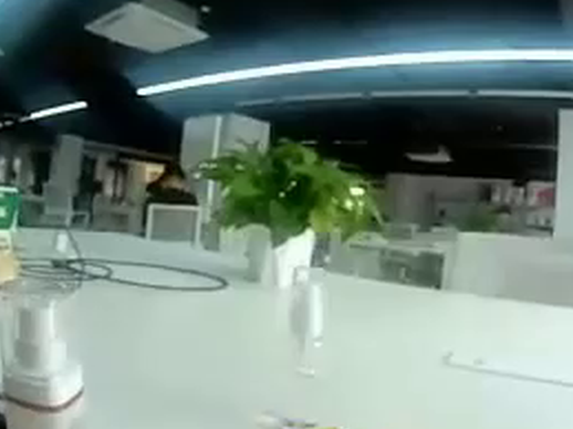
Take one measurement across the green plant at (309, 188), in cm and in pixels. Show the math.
Real span ~ 29.9 cm
Endpoints: (223, 199), (363, 182)
Span in pixels = sqrt((363 - 223)**2 + (199 - 182)**2) = 141 px
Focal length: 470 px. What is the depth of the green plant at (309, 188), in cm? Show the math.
Depth = focal length * real span / span in pixels = 470 * 29.9 / 141 = 99.7 cm
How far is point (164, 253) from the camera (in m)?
1.32
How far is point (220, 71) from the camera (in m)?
4.55
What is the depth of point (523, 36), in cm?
352.2
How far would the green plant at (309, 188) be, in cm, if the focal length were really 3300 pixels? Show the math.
Depth = focal length * real span / span in pixels = 3300 * 29.9 / 141 = 699.8 cm
